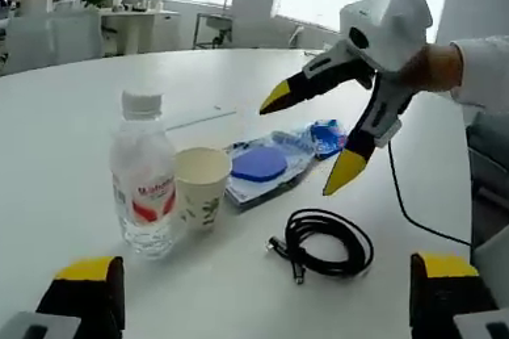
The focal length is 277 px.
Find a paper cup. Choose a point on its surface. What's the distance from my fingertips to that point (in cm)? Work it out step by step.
Where the fingertips would meet: at (261, 245), depth: about 12.4 cm
Paper cup: at (200, 188), depth: about 26.6 cm
Ahead = object depth - fingertip depth = 26.6 - 12.4 = 14.2 cm
Right of the fingertips: about -6.4 cm
Down from the fingertips: about 0.0 cm
Straight-line distance = sqrt(ahead^2 + right^2 + down^2) = sqrt(14.2^2 + (-6.4)^2 + 0.0^2) = 15.6 cm
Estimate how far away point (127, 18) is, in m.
3.347
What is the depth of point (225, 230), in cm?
31.8
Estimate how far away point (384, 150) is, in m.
0.620
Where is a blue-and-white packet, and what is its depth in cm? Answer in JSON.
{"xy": [294, 150], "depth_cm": 50.0}
